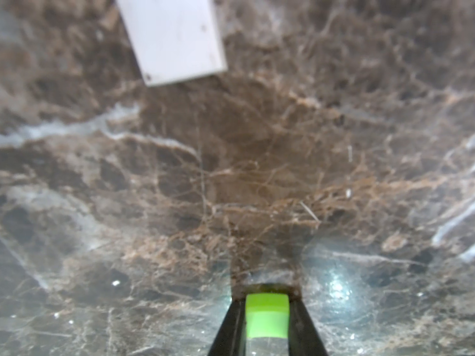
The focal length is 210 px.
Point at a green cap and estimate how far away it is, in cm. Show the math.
Position in the image: (267, 307)
Endpoints: (245, 315), (288, 316)
Size in pixels = sqrt((288 - 245)^2 + (316 - 315)^2) = 43 px
Actual size ≈ 1.7 cm
Distance from the camera = focal length * actual size / size in pixels = 210 * 1.7 / 43 = 8.3 cm
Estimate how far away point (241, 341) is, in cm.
8.1
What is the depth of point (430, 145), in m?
0.06
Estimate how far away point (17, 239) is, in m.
0.08
